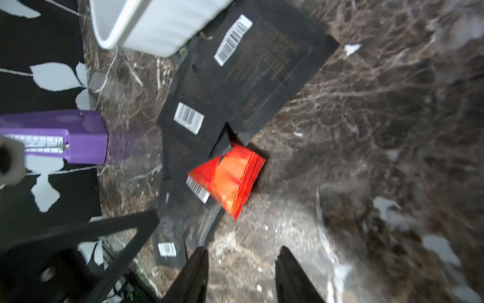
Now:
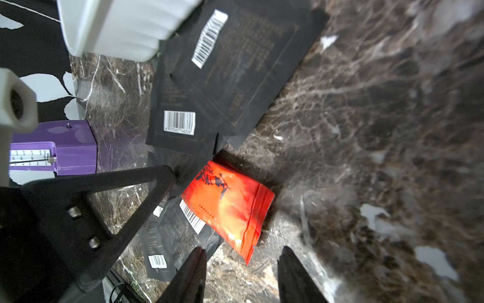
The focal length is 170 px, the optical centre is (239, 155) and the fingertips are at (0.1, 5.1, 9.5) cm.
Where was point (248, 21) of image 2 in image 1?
[270, 34]
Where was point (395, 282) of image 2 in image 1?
[402, 267]
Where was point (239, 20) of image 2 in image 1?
[262, 30]
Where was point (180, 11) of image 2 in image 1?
[208, 12]
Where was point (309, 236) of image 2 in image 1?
[322, 226]
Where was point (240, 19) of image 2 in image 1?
[263, 29]
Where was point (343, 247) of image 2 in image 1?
[355, 235]
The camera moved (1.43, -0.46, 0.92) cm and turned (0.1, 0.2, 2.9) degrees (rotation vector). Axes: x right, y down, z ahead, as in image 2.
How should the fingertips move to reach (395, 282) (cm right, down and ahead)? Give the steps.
Same point in image 1: (402, 267)
Lens distortion: small
With the camera's turn undone = (402, 267) rotated by (-0.1, -0.2, -2.9) degrees = (406, 259)
Shift in y = 259 - 282 = -23 px
Pixels from centre = 259 - 155 = 104 px
Depth = (focal length * move down - pixels from centre * move ahead) / shift = (170 * (-0.46) - 104 * 0.92) / (-23) = (-78.2 - 95.68) / (-23) = -173.88 / (-23) = 7.6 cm
Right of the camera: about 7.0 cm
Down from the camera: about 5.3 cm
From the fingertips = (right, down, depth) - fingertips = (7.0, 5.3, 7.6) - (0.1, 5.1, 9.5) = (6.9, 0.2, -1.9) cm
Between the fingers? no
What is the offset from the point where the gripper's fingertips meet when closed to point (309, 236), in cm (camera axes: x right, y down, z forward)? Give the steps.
Same point in image 1: (322, 226)
Lens distortion: small
With the camera's turn undone = (322, 226) rotated by (-0.1, -0.2, -2.9) degrees = (325, 222)
Shift in x = 325 - 309 = 16 px
Pixels from centre = 325 - 239 = 86 px
Depth = (focal length * move right - pixels from centre * move ahead) / shift = (170 * 1.43 - 86 * 0.92) / 16 = (243.1 - 79.12) / 16 = 163.98 / 16 = 10.2 cm
Right of the camera: about 4.2 cm
Down from the camera: about 4.5 cm
From the fingertips = (right, down, depth) - fingertips = (4.2, 4.5, 10.2) - (0.1, 5.1, 9.5) = (4.1, -0.6, 0.7) cm
Between the fingers? maybe
